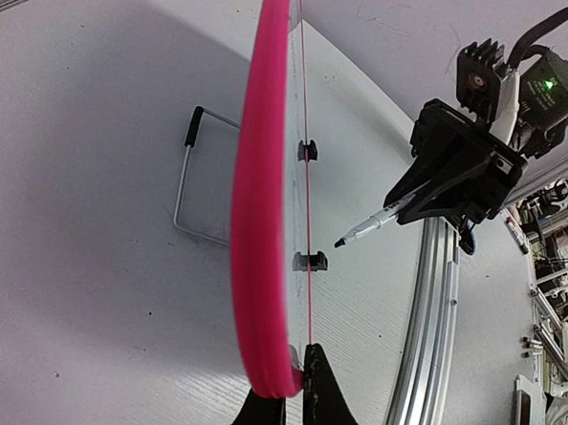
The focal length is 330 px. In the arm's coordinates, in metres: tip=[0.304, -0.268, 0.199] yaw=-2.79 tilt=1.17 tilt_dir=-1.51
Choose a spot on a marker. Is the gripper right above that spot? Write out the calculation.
Marker: at (389, 212)
Going straight down, the gripper lands at: (167, 371)
Gap right in the image ~ 0.092 m
Gap up in the image ~ 0.099 m
Image right, in the arm's axes = (cos(yaw), sin(yaw)) = (cos(-2.79), sin(-2.79)) = (-0.939, -0.344)
Image up, in the arm's axes = (-sin(yaw), cos(yaw)) = (0.344, -0.939)
Move = gap right * image right + gap up * image up = 0.092 * (-0.939, -0.344) + 0.099 * (0.344, -0.939) = (-0.052, -0.125) m
New position = tip + move = (0.304, -0.268) + (-0.052, -0.125) = (0.252, -0.393) m
Length of the move = sqrt((-0.052)**2 + (-0.125)**2) = 0.135 m
Lined up (within 0.02 m)? 0.135 >= 0.02, so no
